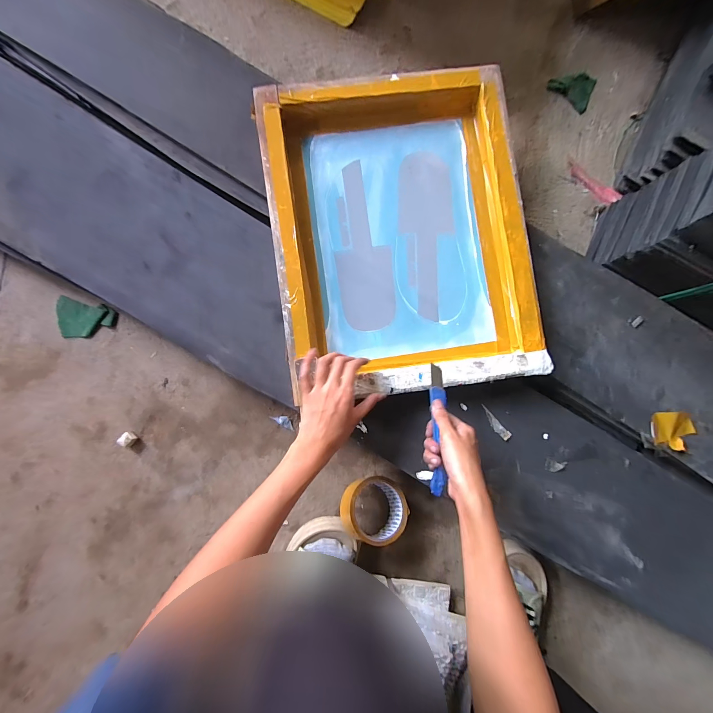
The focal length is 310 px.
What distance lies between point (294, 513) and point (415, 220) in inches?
20.15

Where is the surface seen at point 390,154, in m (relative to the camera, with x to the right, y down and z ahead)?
(0.054, -0.321, 0.491)

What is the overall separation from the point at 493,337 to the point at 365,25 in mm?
619

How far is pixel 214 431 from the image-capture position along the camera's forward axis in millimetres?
512

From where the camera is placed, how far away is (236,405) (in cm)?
51.6

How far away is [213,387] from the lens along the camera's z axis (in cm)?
51.6

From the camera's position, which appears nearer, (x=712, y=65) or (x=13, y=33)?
(x=712, y=65)

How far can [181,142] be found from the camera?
0.489m

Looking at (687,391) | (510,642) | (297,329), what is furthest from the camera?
(687,391)

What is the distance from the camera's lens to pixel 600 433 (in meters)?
0.488

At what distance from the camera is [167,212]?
0.482m

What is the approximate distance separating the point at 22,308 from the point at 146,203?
0.878ft

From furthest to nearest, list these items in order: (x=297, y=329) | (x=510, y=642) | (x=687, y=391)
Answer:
(x=687, y=391) > (x=297, y=329) > (x=510, y=642)

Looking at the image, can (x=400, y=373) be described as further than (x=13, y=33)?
No

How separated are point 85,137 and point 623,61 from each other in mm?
968

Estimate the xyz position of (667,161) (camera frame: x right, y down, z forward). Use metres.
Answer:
(0.477, -0.299, 0.475)

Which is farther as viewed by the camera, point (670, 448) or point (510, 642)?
point (670, 448)

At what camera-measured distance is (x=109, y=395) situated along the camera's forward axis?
19.77 inches

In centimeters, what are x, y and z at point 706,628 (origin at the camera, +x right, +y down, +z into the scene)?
(58.4, 45.5, 51.7)

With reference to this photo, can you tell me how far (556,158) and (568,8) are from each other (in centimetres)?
29.1

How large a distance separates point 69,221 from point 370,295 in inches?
18.57

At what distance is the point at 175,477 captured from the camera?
0.502 m

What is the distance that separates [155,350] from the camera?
51.2cm
